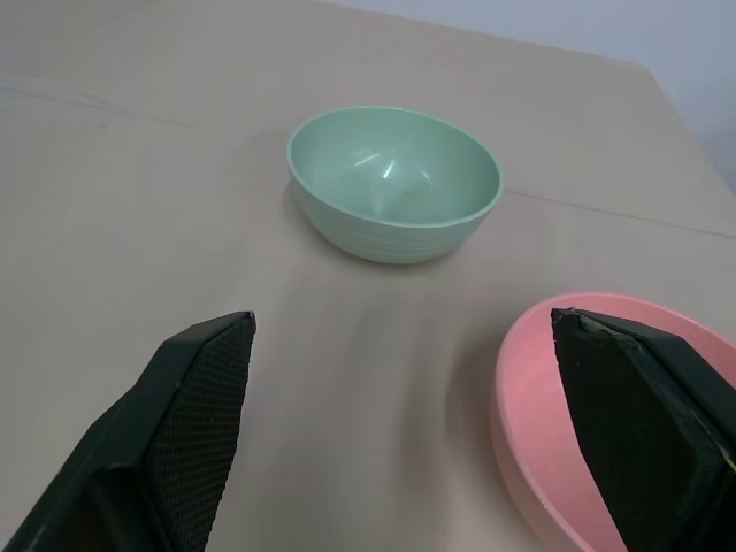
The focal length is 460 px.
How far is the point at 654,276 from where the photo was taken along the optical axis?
318 millimetres

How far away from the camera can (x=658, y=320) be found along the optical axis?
0.208 m

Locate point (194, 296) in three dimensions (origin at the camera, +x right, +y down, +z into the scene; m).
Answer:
(-0.093, 0.011, 0.252)

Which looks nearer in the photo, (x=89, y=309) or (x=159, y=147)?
(x=89, y=309)

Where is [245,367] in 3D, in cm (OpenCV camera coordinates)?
(-2.4, 1.9, 9.5)

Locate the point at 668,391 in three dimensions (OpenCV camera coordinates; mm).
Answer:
(44, 17, 64)

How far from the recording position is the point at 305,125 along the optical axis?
28.2 centimetres

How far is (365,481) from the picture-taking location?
7.66 inches

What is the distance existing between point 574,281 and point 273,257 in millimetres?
197

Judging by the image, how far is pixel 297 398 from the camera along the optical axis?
0.713 feet

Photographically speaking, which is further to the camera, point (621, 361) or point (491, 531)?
point (491, 531)

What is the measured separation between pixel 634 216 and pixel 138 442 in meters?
0.409

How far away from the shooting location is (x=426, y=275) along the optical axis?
11.19 inches

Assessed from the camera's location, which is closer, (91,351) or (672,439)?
(672,439)

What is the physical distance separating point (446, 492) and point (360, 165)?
21.6cm

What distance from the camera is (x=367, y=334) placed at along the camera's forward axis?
9.75 inches

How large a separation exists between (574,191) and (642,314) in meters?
0.202

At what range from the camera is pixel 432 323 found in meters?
0.258

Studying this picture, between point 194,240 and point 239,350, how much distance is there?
20.9cm

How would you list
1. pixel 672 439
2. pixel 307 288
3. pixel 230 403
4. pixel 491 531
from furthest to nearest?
1. pixel 307 288
2. pixel 491 531
3. pixel 230 403
4. pixel 672 439

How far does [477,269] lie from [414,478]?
143 millimetres

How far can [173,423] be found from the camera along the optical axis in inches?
2.48

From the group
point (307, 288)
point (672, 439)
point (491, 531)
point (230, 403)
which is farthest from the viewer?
point (307, 288)
